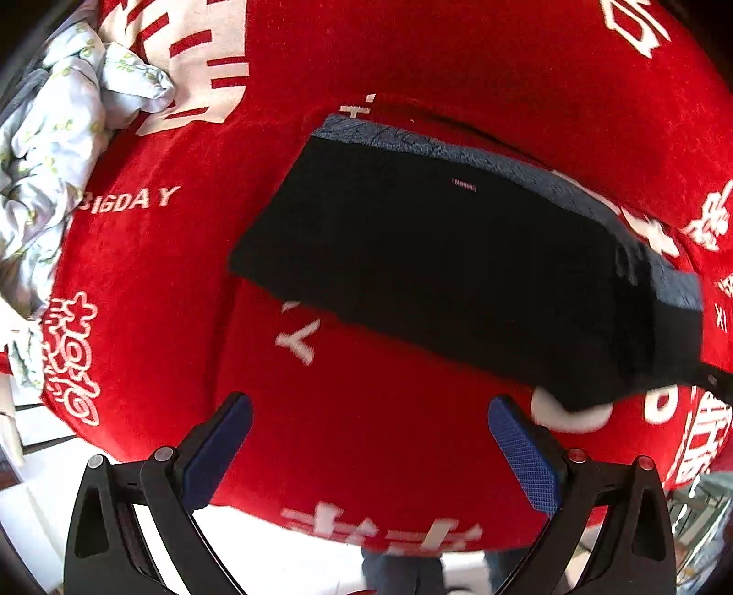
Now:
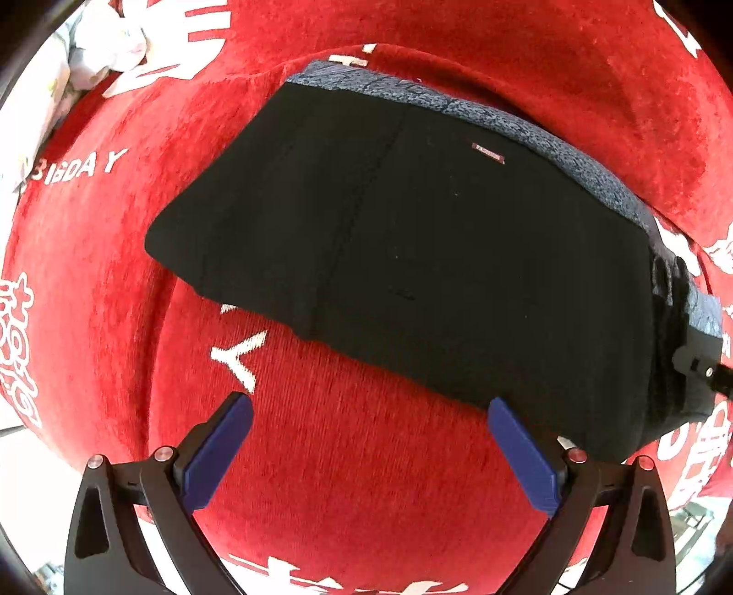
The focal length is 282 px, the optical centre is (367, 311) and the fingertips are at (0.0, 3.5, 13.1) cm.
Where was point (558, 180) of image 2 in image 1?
[521, 195]
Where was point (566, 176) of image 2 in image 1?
[528, 191]
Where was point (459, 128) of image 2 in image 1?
[444, 166]
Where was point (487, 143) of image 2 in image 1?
[464, 176]
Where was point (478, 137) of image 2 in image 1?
[458, 172]
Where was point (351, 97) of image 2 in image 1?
[363, 148]
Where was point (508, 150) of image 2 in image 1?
[481, 179]
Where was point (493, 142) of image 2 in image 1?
[469, 174]
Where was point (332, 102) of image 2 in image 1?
[348, 147]
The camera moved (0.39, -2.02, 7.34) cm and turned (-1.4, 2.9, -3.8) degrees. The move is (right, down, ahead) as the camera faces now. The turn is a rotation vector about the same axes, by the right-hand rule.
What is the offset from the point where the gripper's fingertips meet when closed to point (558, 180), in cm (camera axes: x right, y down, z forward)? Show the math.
In image 1: (521, 195)
Lens distortion: too large to triangulate
Estimated depth ≈ 13.7 cm
Right of the camera ≈ 12.4 cm
Down from the camera ≈ -8.5 cm
From the fingertips = (right, down, depth) - fingertips = (12.4, -8.5, 13.7) - (0.0, 3.5, 13.1) = (12.4, -12.0, 0.6) cm
Is that point where the fingertips would close? no
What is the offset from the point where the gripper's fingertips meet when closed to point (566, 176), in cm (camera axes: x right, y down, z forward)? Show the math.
In image 1: (528, 191)
Lens distortion: too large to triangulate
Estimated depth ≈ 13.9 cm
Right of the camera ≈ 13.5 cm
Down from the camera ≈ -9.1 cm
From the fingertips = (right, down, depth) - fingertips = (13.5, -9.1, 13.9) - (0.0, 3.5, 13.1) = (13.5, -12.6, 0.8) cm
Is that point where the fingertips would close? no
